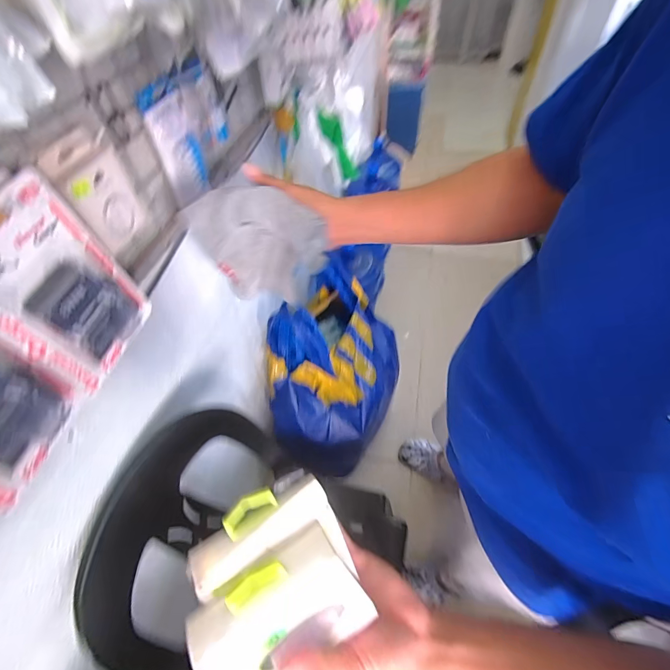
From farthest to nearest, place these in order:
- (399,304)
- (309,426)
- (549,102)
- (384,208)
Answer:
(399,304) → (309,426) → (384,208) → (549,102)

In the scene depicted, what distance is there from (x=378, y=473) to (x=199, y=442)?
801 mm

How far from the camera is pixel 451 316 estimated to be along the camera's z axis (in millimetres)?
1650

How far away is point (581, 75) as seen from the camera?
0.298 meters

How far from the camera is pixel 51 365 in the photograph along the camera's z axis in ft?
1.100

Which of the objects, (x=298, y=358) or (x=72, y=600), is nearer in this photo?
(x=72, y=600)

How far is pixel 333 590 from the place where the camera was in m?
0.248

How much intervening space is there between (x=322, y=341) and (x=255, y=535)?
697 millimetres

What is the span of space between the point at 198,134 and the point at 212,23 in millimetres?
249

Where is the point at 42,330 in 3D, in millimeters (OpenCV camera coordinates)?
(-257, -4, 320)

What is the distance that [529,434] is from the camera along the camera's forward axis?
26.0cm

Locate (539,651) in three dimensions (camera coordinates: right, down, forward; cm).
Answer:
(16.4, 25.4, 29.2)

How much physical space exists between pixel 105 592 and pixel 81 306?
44.0cm

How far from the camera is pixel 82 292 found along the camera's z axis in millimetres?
326

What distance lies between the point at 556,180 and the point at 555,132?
4.6 centimetres

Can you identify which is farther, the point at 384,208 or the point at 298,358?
the point at 298,358

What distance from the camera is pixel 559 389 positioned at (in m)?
0.222

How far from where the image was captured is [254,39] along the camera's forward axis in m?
0.393

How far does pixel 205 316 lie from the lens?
2.349 ft

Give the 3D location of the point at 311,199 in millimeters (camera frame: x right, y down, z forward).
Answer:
(-31, -173, 464)

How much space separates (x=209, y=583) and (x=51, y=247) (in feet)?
0.981

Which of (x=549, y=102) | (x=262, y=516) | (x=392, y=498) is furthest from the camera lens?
(x=392, y=498)
